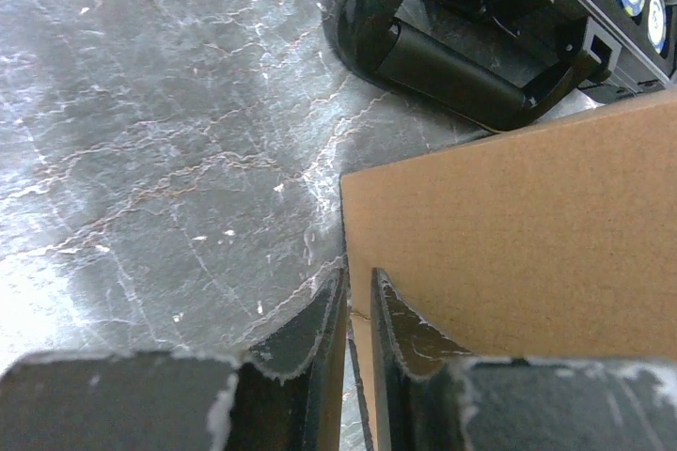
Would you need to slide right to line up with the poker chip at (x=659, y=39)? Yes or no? Yes.
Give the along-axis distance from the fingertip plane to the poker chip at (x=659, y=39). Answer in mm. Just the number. 168
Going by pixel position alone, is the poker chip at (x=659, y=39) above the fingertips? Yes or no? Yes.
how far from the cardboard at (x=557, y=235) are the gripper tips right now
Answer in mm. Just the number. 79
